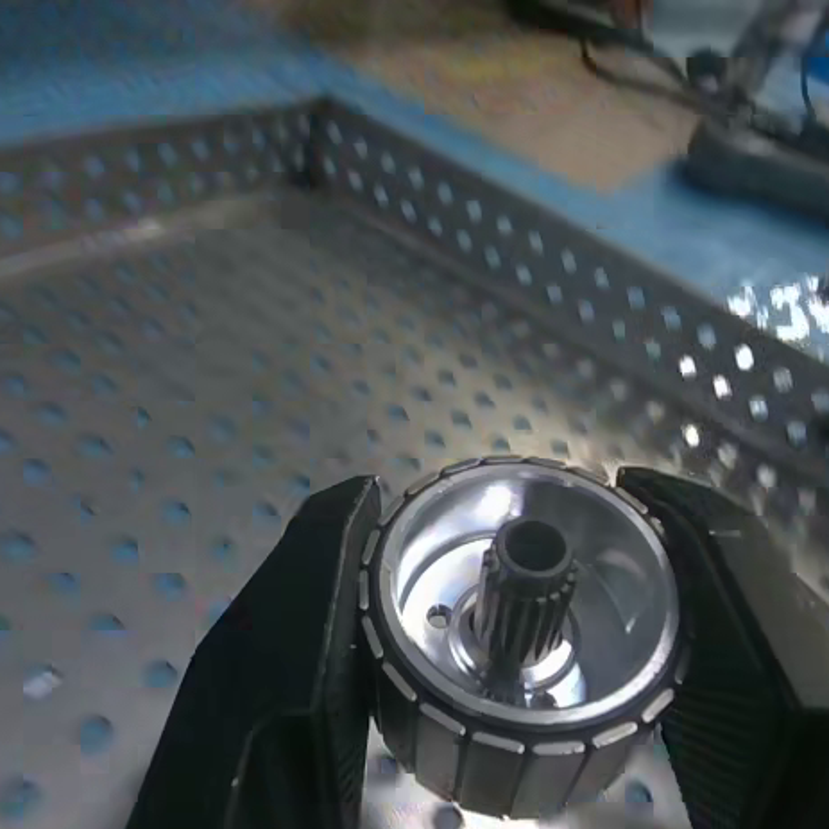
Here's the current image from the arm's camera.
The breadth of the roller at (521, 625) is about 3.4 centimeters.
The picture puts the roller at (521, 625) at a depth of 7.8 centimeters.
